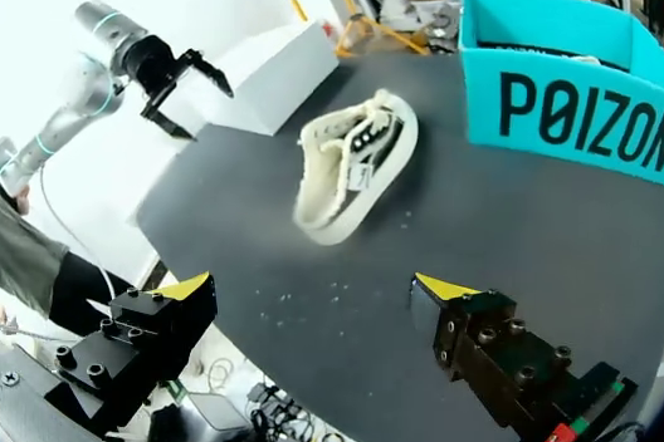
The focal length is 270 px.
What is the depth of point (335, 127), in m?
0.366
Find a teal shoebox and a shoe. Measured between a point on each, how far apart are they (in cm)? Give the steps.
Teal shoebox: at (516, 32), depth ~ 34.2 cm
Shoe: at (359, 146), depth ~ 31.9 cm
Difference in the image plane ~ 42.7 cm
Depth difference = 34.2 - 31.9 = 2.3 cm
Straight-line distance = sqrt(difference in the image plane**2 + depth difference**2) = sqrt(42.7**2 + 2.3**2) = 42.8 cm
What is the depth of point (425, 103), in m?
0.432
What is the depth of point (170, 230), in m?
0.552
